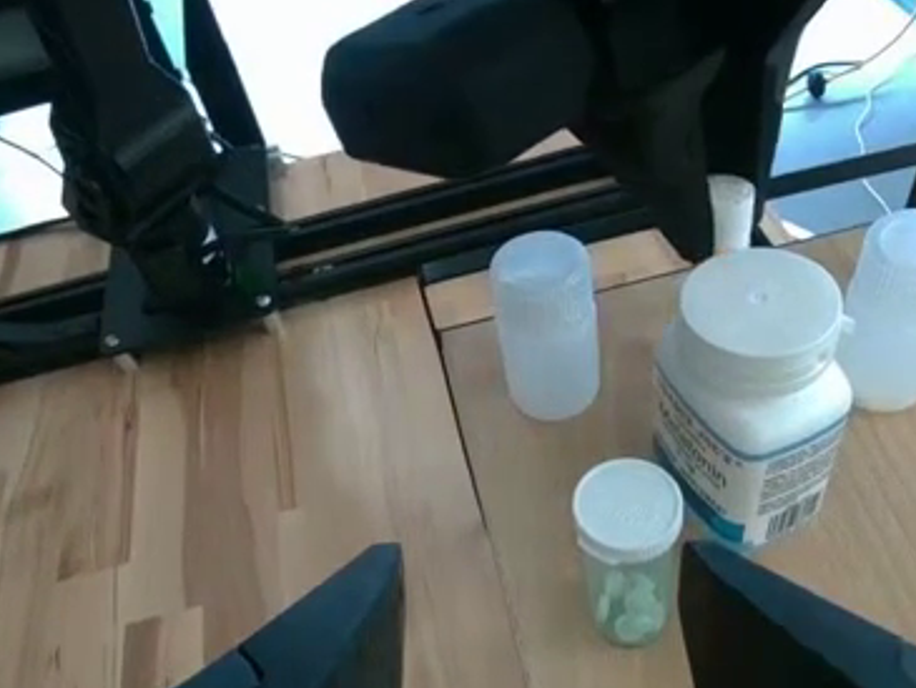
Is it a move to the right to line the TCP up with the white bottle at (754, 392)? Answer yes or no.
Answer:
yes
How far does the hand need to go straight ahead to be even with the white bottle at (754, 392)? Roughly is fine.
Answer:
Something like 10 cm.
